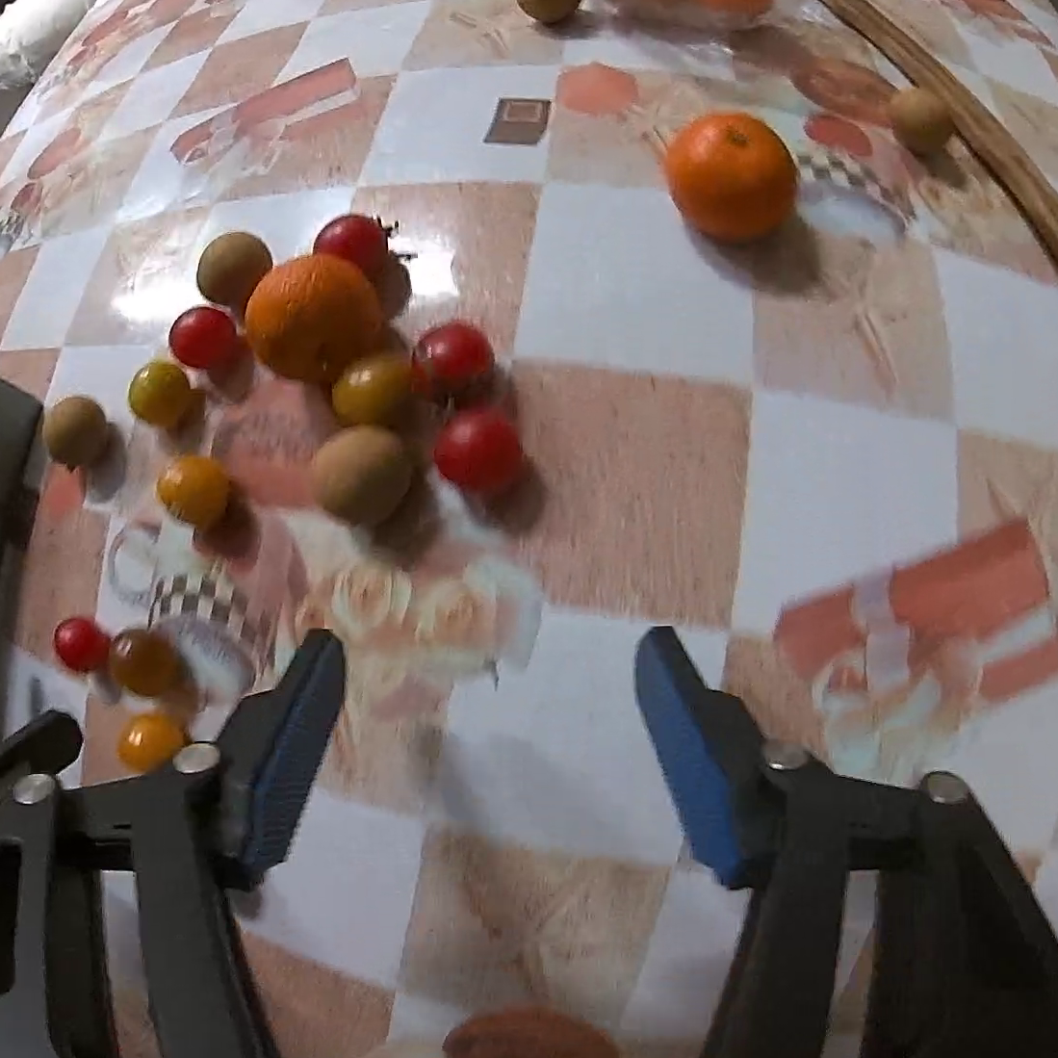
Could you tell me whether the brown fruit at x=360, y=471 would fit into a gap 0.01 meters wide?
No.

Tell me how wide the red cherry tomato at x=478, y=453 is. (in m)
0.021

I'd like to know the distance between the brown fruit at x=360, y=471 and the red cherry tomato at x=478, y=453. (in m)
0.029

